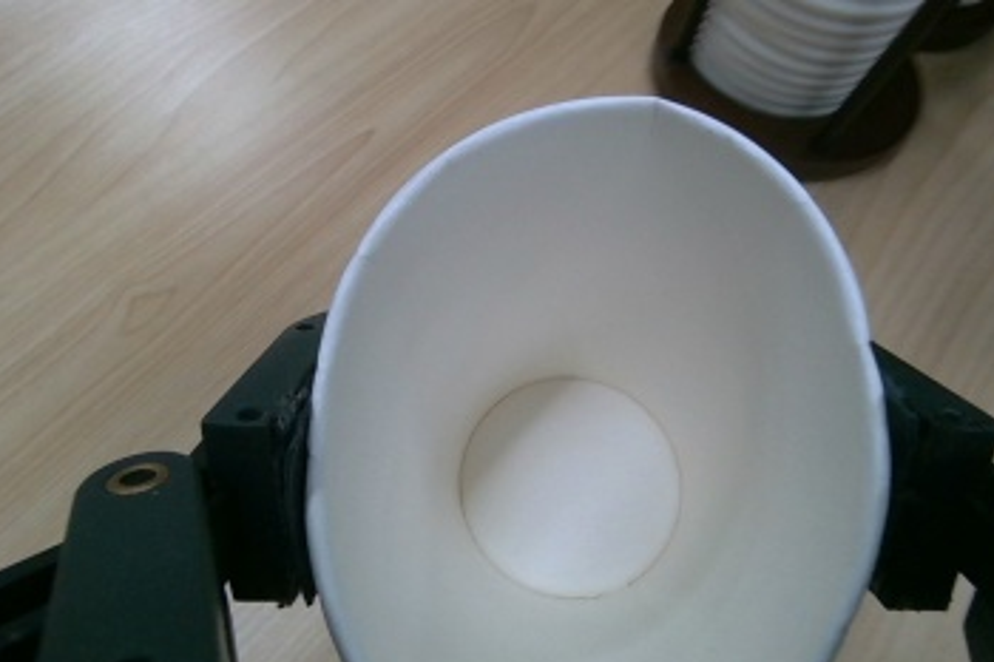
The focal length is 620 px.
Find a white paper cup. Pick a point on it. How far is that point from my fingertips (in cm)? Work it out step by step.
Where the fingertips would meet: at (554, 351), depth ≈ 11.2 cm
White paper cup: at (597, 481), depth ≈ 13.4 cm
Forward = object depth − fingertip depth = 13.4 − 11.2 = 2.2 cm
Right of the fingertips ≈ 1.1 cm
Down from the fingertips ≈ 2.9 cm
Straight-line distance = √(forward² + right² + down²) = √(2.2² + 1.1² + 2.9²) = 3.8 cm
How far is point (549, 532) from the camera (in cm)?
13.0
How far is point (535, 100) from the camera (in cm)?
24.6
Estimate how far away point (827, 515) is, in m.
0.075
